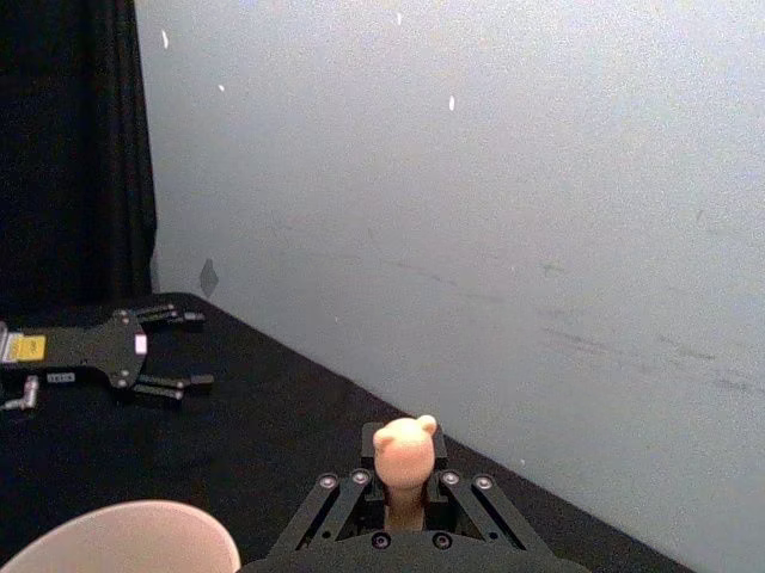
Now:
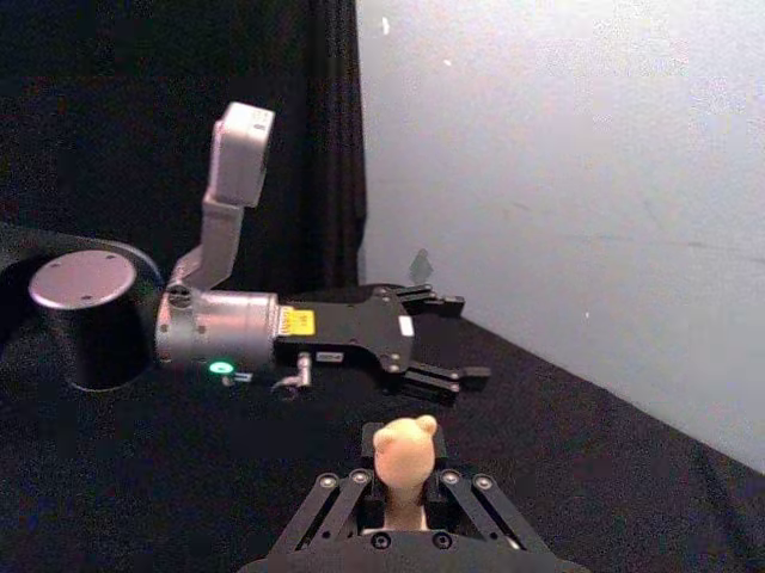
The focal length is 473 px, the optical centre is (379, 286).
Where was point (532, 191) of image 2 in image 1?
[293, 214]
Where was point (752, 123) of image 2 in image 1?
[425, 177]
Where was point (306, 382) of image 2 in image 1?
[31, 404]
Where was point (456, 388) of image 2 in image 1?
[179, 396]
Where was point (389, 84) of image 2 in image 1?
[171, 98]
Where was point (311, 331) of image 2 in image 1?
[40, 355]
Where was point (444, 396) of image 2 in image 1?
[171, 404]
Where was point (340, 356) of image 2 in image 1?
[71, 376]
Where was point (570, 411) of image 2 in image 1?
[317, 402]
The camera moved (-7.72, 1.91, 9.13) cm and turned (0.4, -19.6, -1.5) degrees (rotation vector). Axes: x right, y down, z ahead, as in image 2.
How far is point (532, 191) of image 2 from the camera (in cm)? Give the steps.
Same point in image 1: (293, 214)
Lens distortion: small
With the camera's turn undone = (293, 214) rotated by (-0.4, 19.6, 1.5) degrees = (458, 217)
Disparity in x = 458 - 532 = -74 px
Pixels from centre = 458 - 379 = 79 px
Depth = (focal length · move right - pixels from centre · move ahead) / disparity = (473 · (-7.72) - 79 · 9.13) / (-74) = (-3651.56 - 721.27) / (-74) = -4372.83 / (-74) = 59.1 cm
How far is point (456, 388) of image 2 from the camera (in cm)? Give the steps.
Same point in image 1: (179, 396)
Lens distortion: small
With the camera's turn undone = (179, 396) rotated by (-0.4, 19.6, 1.5) degrees = (349, 388)
Disparity in x = 349 - 456 = -107 px
Pixels from centre = 349 - 379 = -30 px
Depth = (focal length · move right - pixels from centre · move ahead) / disparity = (473 · (-7.72) - (-30) · 9.13) / (-107) = (-3651.56 - (-273.9)) / (-107) = -3377.66 / (-107) = 31.6 cm
